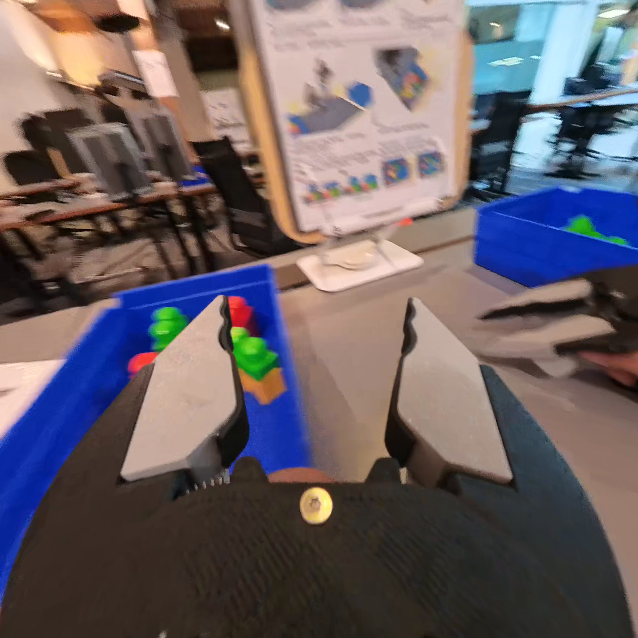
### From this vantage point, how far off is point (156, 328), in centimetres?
32.2 centimetres.

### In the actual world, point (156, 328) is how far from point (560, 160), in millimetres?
5727 millimetres.

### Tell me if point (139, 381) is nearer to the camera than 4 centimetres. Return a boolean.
False

